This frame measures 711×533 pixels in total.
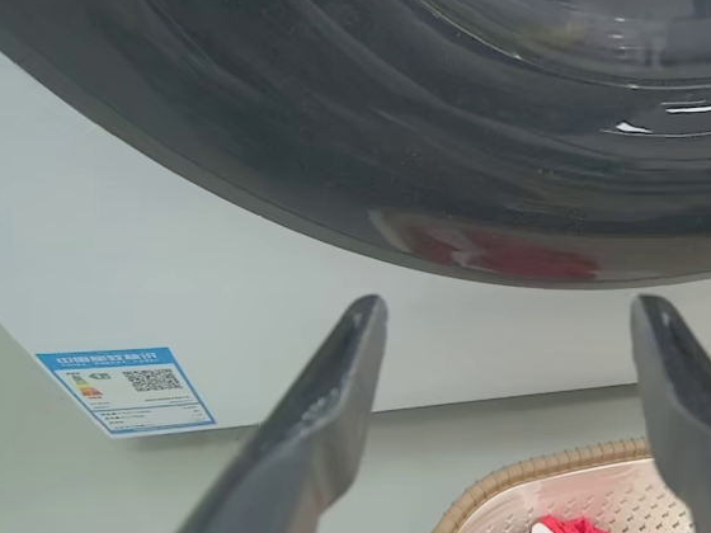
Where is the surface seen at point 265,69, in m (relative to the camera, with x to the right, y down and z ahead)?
(-0.029, -0.066, 0.223)

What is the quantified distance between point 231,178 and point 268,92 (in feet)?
0.129

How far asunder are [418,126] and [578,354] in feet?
0.752

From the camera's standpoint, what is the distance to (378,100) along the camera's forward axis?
232mm

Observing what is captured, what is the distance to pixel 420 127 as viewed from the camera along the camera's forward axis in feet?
0.780

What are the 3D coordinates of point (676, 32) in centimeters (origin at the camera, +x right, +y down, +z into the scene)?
(12.3, -9.3, 22.4)

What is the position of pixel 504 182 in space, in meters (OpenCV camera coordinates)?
(0.060, -0.035, 0.248)

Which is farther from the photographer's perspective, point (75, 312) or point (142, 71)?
point (75, 312)

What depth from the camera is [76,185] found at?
11.36 inches

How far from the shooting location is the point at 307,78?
0.743ft

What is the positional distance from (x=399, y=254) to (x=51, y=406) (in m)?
0.363

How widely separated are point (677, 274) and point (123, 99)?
237 millimetres

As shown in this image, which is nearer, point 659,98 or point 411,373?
point 659,98

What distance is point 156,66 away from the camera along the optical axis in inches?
8.67

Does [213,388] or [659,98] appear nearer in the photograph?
[659,98]

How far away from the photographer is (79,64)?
22.0 cm

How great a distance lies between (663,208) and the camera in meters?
0.245

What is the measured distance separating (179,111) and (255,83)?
2.8 centimetres

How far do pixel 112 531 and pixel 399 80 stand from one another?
0.378 metres

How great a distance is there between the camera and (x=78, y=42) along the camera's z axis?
0.215 m

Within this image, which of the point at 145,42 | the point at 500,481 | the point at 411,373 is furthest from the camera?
the point at 411,373

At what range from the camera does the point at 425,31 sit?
224 millimetres

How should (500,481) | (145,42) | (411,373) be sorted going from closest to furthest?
(145,42) → (500,481) → (411,373)
